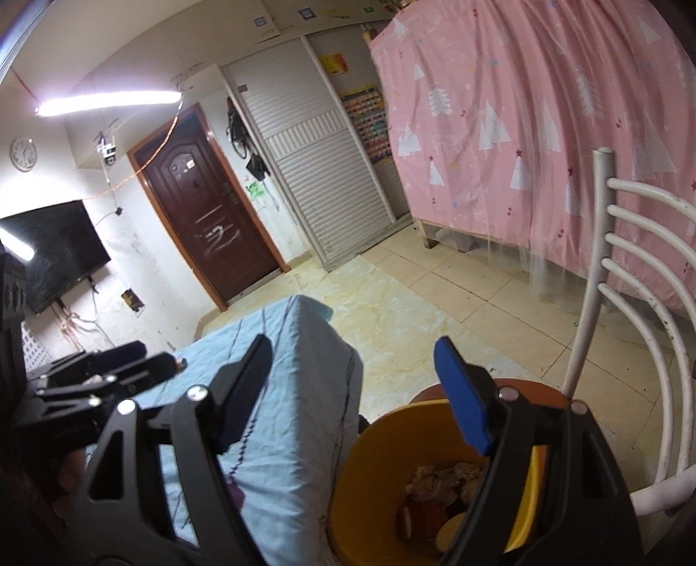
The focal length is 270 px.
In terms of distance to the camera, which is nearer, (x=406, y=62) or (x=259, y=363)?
(x=259, y=363)

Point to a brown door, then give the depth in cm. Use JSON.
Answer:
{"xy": [204, 218], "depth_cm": 242.0}

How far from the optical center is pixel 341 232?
2263 millimetres

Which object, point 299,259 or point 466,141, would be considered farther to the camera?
point 299,259

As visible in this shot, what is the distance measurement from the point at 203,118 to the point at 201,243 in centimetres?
129.1

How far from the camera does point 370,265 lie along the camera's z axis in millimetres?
2109

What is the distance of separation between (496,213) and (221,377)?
51.49 inches

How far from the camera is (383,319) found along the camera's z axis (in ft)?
4.93

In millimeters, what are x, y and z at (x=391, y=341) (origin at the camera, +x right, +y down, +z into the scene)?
(198, 339, 1333)

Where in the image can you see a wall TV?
(52, 248)

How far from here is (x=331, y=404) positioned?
1.020 feet

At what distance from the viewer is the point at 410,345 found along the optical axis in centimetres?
124.7

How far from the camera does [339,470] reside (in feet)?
0.83

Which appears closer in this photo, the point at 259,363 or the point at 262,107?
the point at 259,363

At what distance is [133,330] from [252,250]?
152.4 centimetres

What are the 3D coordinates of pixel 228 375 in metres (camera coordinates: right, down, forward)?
(-0.043, 0.035, 0.081)

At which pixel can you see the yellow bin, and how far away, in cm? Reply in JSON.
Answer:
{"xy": [383, 470], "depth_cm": 29.9}

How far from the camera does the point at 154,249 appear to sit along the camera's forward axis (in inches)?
86.97

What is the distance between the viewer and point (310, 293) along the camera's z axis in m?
2.15

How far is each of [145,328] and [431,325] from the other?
2.01m
